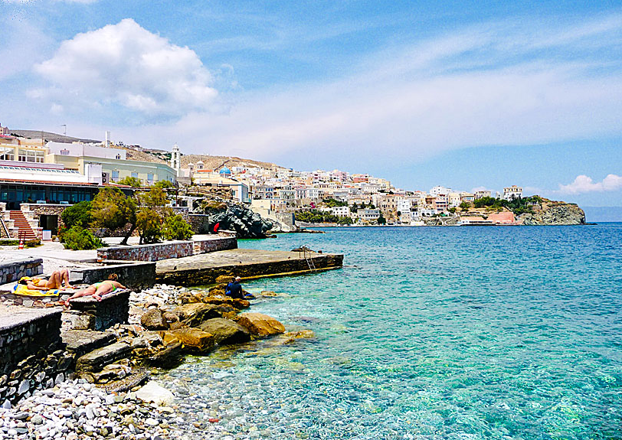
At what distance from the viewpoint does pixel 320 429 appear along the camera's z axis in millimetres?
8058

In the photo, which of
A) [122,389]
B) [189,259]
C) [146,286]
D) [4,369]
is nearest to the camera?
[4,369]

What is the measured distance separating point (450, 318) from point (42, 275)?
1445 cm

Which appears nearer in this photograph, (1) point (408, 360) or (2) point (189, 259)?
(1) point (408, 360)

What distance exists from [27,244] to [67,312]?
16.2 meters

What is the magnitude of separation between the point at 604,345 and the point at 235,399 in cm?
1187

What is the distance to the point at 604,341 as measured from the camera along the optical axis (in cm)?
1455

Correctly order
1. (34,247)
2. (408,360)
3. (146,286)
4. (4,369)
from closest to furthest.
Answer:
(4,369)
(408,360)
(146,286)
(34,247)

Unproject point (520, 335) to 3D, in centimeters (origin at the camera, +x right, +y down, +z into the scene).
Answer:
(706, 390, 1509)

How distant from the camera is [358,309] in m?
18.8

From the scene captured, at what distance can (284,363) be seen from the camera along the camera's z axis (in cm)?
1138

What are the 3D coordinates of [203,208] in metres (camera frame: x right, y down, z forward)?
(-15.74, -1.67, 65.68)

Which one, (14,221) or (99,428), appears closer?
(99,428)

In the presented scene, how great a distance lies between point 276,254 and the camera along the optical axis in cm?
3404

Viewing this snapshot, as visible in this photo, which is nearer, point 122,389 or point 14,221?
point 122,389

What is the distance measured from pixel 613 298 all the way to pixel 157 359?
23.0m

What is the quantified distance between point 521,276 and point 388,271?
9.25 metres

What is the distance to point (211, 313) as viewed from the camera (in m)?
14.7

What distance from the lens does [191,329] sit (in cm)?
1283

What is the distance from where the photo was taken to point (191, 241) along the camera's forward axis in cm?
3123

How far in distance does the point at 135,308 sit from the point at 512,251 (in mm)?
52813

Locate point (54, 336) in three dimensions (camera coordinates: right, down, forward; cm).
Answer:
(-464, 210, 811)

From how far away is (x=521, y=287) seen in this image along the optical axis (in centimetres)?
2661
